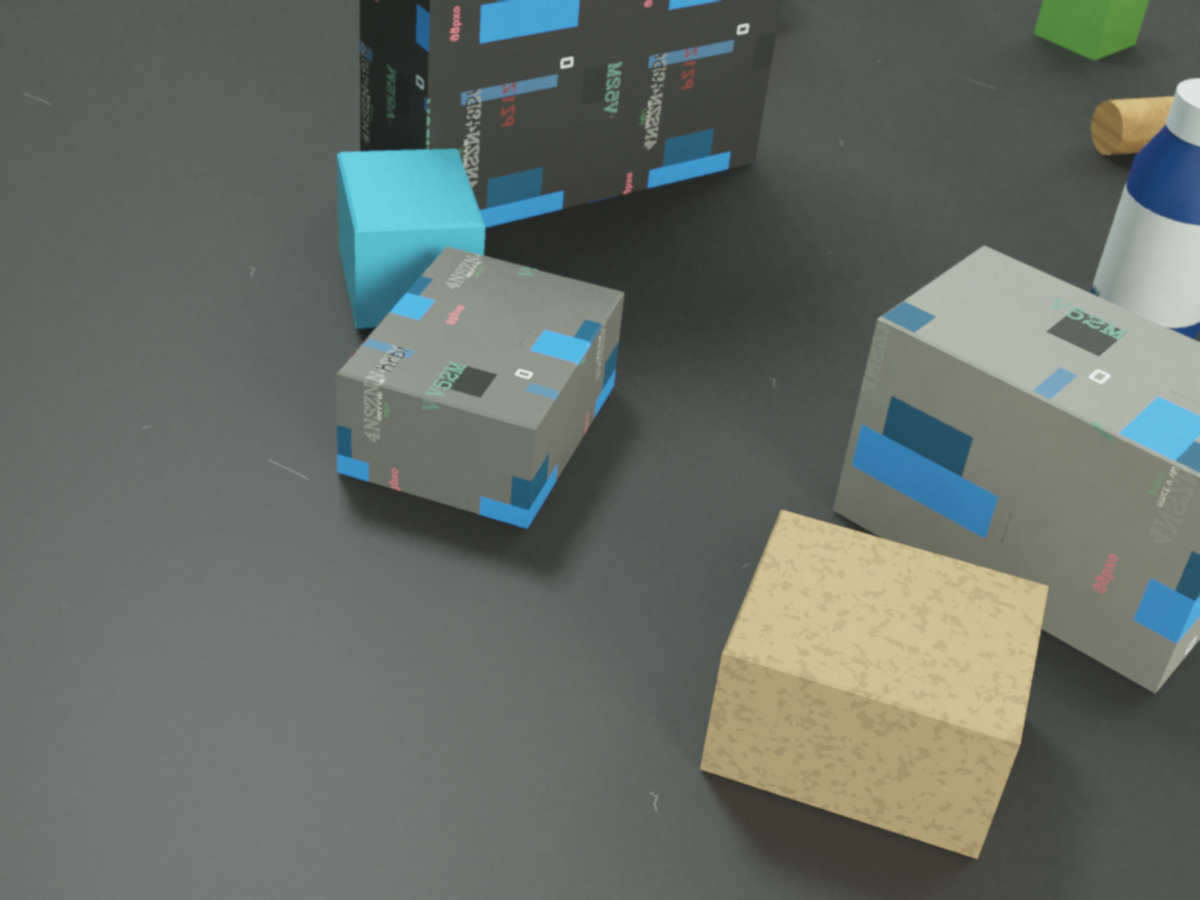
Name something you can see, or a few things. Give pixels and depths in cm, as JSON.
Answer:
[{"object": "box", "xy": [877, 682], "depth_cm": 39.6}]

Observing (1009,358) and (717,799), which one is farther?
(1009,358)

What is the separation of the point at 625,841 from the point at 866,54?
52.3cm

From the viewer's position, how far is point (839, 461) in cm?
54.1

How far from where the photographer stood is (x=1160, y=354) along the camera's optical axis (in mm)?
470

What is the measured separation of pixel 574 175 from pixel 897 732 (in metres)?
0.326

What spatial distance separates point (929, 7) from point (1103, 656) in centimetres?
50.2

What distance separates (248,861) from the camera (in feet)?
1.286

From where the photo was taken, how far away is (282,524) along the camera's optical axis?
49.1 cm

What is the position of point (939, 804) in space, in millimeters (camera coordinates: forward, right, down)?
(405, 86, 90)

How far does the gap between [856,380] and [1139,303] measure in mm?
114

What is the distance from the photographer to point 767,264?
0.640 meters

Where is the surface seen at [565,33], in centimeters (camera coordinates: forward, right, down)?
(60.9, -1.3, -15.9)

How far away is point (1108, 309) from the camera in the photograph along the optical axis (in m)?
0.488

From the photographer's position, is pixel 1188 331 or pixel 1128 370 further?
pixel 1188 331

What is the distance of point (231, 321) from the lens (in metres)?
0.575

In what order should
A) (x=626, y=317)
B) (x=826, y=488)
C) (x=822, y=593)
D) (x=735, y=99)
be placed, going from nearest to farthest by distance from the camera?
(x=822, y=593) < (x=826, y=488) < (x=626, y=317) < (x=735, y=99)

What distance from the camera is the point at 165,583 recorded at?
0.466 m
